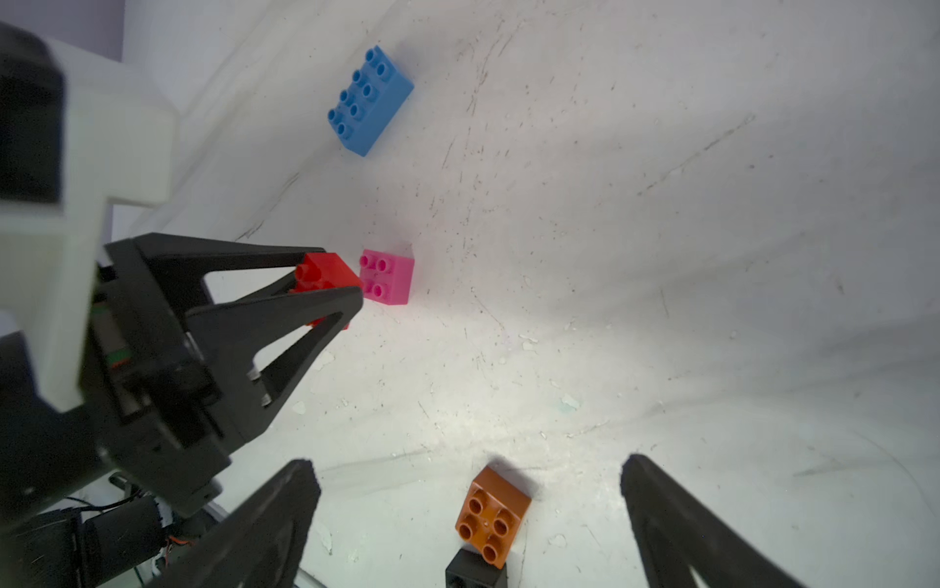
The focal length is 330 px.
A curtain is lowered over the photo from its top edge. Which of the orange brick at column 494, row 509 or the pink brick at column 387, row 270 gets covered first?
The pink brick
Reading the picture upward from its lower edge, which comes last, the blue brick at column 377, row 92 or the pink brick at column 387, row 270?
The blue brick
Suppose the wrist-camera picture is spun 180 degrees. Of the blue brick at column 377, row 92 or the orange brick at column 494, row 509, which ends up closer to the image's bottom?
The blue brick
